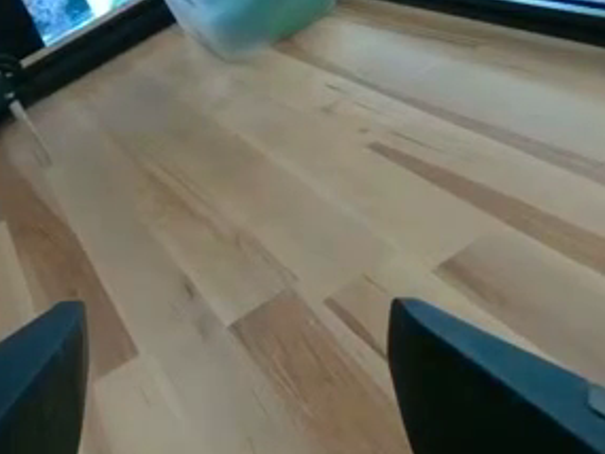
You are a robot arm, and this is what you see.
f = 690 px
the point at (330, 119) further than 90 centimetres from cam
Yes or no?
No
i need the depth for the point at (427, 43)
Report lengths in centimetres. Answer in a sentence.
The camera is separated from the point at (427, 43) by 51.4 centimetres.
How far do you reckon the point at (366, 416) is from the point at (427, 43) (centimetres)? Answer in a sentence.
The estimated distance from the point at (427, 43) to the point at (366, 416) is 31.7 centimetres.
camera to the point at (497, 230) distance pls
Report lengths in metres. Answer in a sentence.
The point at (497, 230) has a depth from the camera of 0.344 metres.
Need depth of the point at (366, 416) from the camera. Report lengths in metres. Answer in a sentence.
The z-distance from the camera to the point at (366, 416) is 0.283 metres.
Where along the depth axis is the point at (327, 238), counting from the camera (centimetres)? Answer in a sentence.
The point at (327, 238) appears at a camera distance of 37.8 centimetres.
